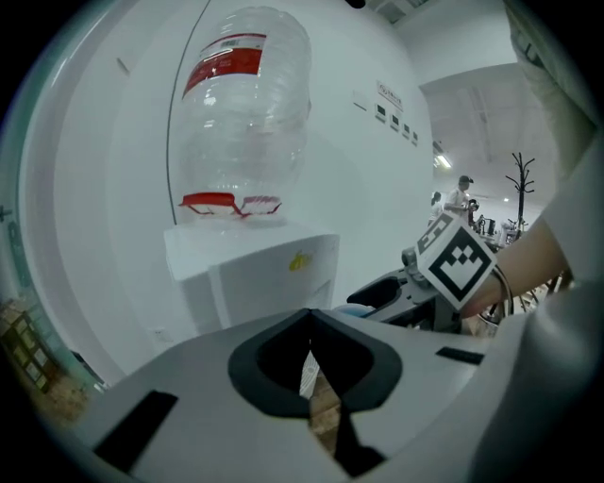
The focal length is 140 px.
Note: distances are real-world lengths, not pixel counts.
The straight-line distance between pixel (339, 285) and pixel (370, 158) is 66 cm.
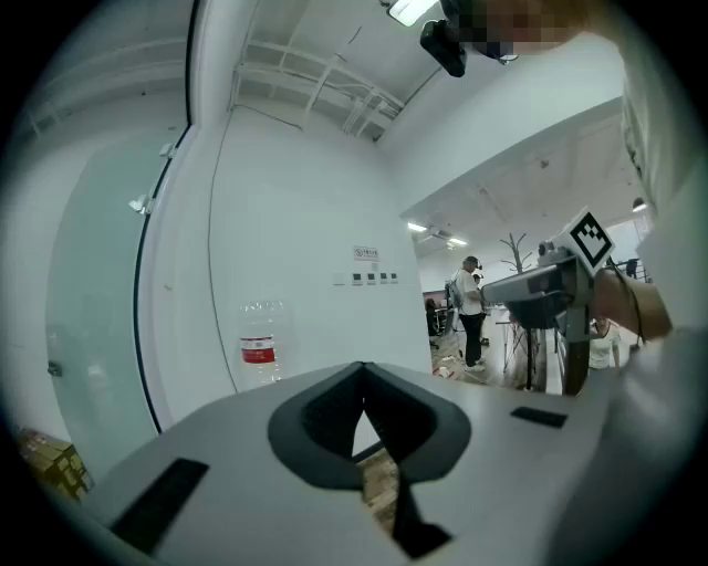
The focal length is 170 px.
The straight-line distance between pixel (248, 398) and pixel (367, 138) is 259 cm.
